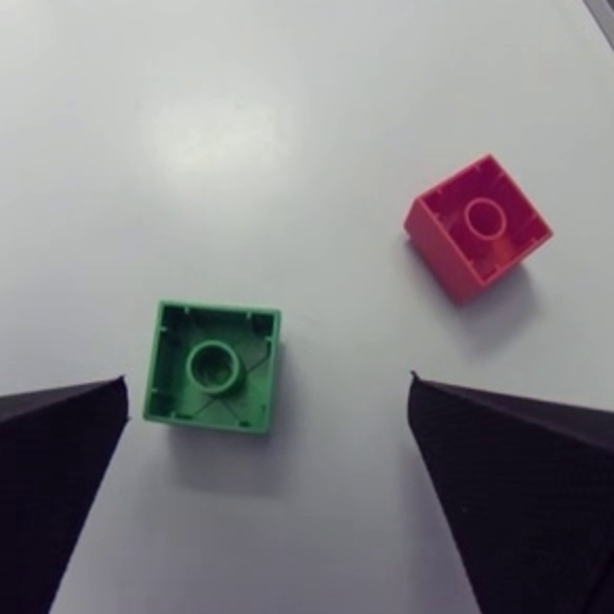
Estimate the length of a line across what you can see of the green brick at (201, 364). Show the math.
Real size ~ 3.3 cm
Endpoints: (151, 359), (275, 373)
Size in pixels = sqrt((275 - 151)**2 + (373 - 359)**2) = 125 px
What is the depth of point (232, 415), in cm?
12.2
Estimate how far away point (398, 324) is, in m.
0.139
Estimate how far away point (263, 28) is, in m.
0.184
